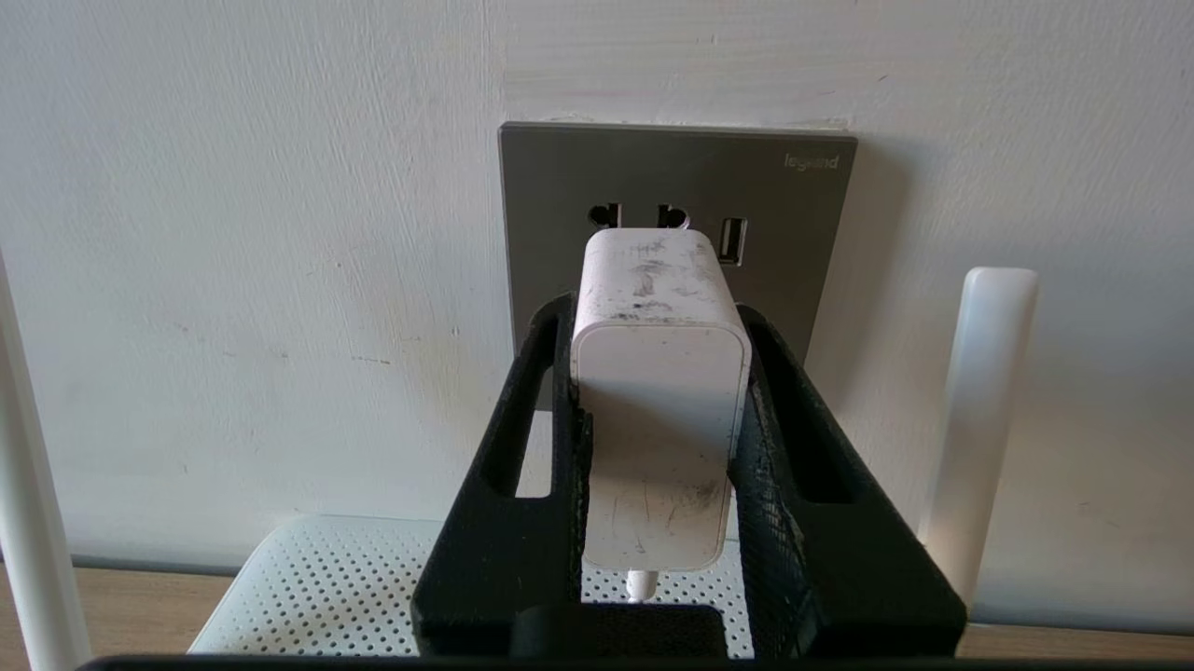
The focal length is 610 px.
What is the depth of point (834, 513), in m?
0.075
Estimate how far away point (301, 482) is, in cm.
23.0
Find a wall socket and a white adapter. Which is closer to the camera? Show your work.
Wall socket: at (743, 184), depth: about 15.6 cm
White adapter: at (660, 343), depth: about 9.6 cm
Compare the depths: 9.6 < 15.6
Closer to the camera: white adapter
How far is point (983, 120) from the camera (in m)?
0.151
